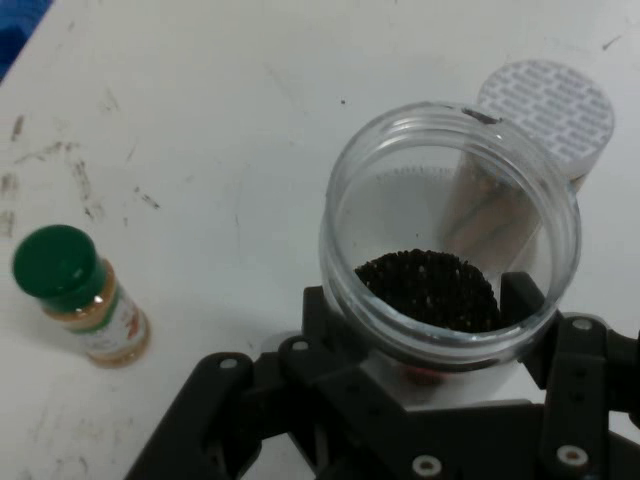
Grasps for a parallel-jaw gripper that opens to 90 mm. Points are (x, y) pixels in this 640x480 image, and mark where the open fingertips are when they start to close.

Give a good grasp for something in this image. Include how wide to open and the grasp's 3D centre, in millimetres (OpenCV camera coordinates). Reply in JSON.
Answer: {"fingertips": [[23, 326], [127, 250]], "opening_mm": 58, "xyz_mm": [-119, 23, 297]}

